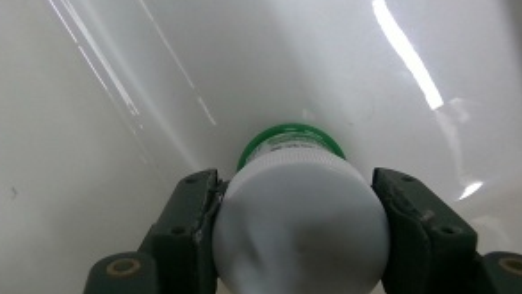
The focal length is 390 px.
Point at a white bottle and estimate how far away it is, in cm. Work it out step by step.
Pixel: (298, 243)
Opposite edges: (228, 183), (376, 282)
Size in pixels = sqrt((376 - 228)**2 + (282 - 183)**2) = 178 px
Real size ~ 4.0 cm
Depth = focal length * real size / size in pixels = 390 * 4.0 / 178 = 8.8 cm
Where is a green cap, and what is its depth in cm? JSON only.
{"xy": [289, 136], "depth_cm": 13.0}
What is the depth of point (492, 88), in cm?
12.8
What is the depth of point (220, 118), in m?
0.137
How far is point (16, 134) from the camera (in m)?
0.100
